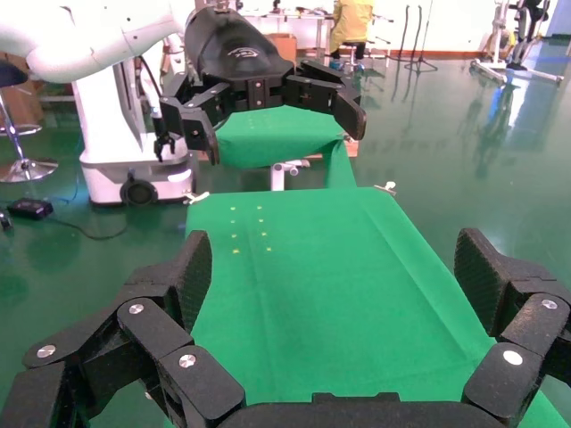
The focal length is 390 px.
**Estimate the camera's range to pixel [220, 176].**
The depth is 93.6 inches.

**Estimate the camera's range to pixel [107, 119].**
The depth is 72.9 inches.

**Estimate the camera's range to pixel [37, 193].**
The depth is 86.3 inches.

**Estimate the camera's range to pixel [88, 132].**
The depth is 73.7 inches.

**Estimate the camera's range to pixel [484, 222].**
The depth is 76.9 inches.

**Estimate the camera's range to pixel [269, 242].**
The depth is 36.8 inches.

